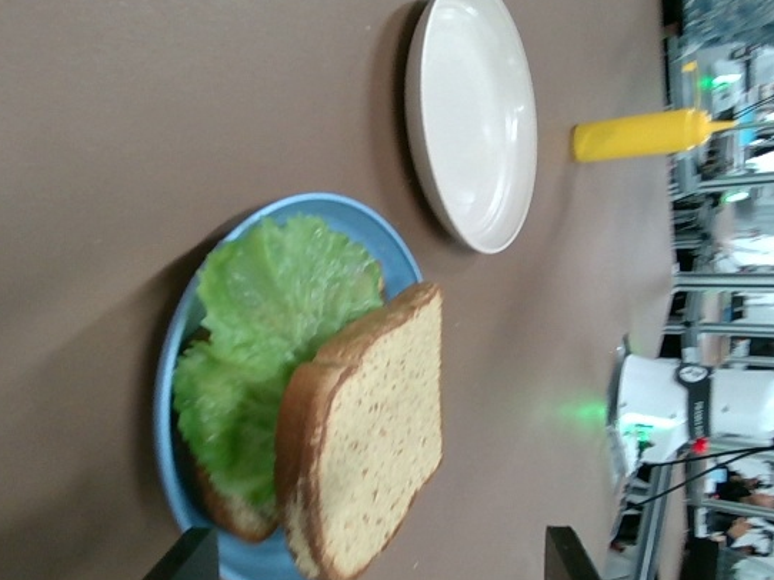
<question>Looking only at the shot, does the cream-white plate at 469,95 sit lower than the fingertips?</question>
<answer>no</answer>
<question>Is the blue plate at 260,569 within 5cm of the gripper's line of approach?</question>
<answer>no</answer>
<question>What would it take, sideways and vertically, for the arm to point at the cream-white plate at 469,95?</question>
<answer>5.1cm right, then 22.6cm up</answer>
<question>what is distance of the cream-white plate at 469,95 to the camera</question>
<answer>44.7cm</answer>
